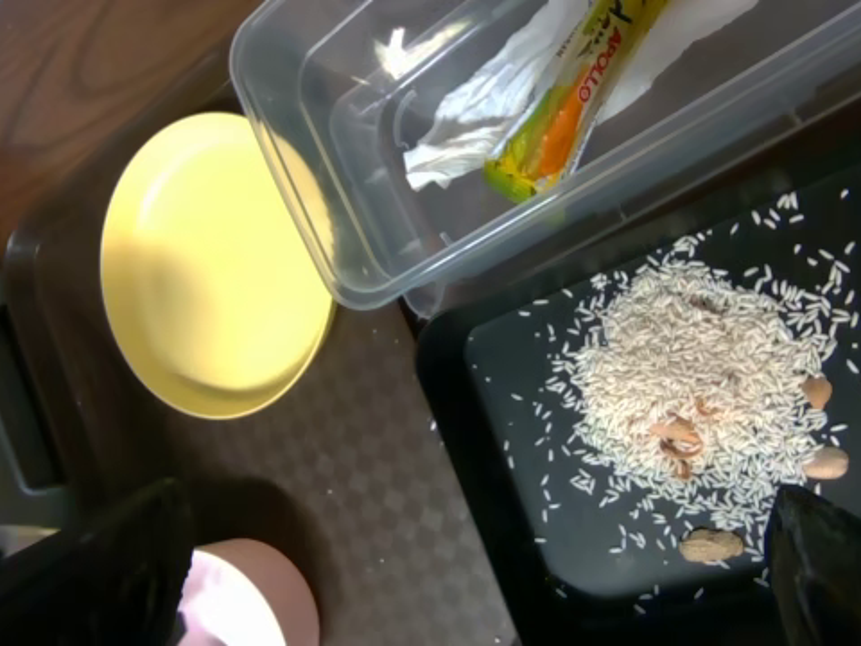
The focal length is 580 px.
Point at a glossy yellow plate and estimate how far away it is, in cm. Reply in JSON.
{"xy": [216, 296], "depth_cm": 37.3}
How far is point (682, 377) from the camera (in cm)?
27.3
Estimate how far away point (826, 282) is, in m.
0.25
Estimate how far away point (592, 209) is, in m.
0.26
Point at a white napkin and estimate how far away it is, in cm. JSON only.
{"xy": [483, 106], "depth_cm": 28.4}
